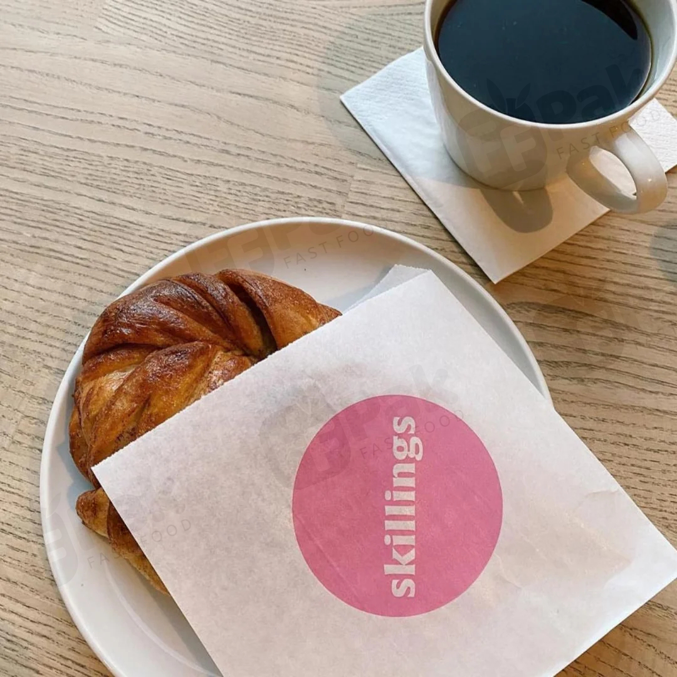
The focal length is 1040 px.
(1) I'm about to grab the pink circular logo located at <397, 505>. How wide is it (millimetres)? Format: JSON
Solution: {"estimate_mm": 77}
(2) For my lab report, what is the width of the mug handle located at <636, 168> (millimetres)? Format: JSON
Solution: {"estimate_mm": 31}
